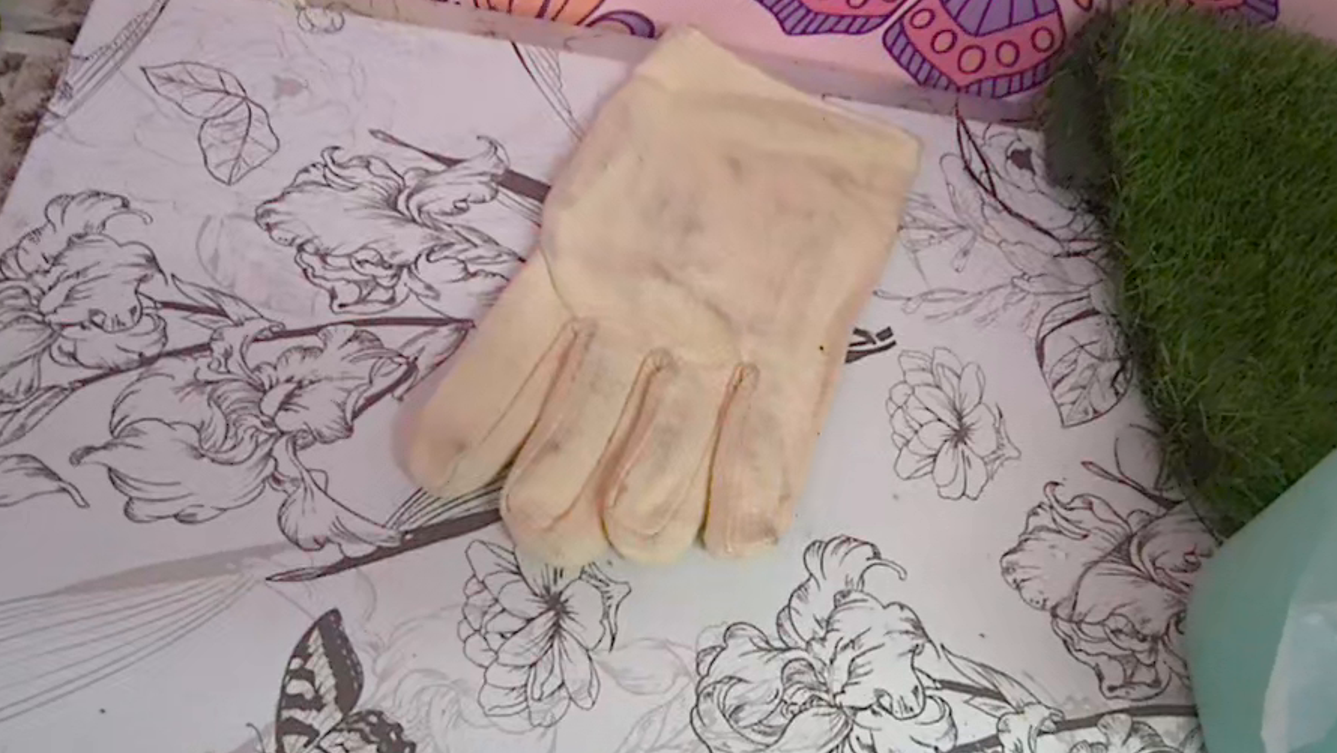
Edge to edge, how wide is the glove located at [678, 301]? Tell me briefly.
Something like 133 mm.
how far the grass mat located at [1300, 242] from the glove located at [678, 301]
Tell me briefly.
Around 287 mm.
Who's farther from the camera here, the glove located at [678, 301] or the grass mat located at [1300, 242]? Tell me briefly.
The grass mat lies farther out.
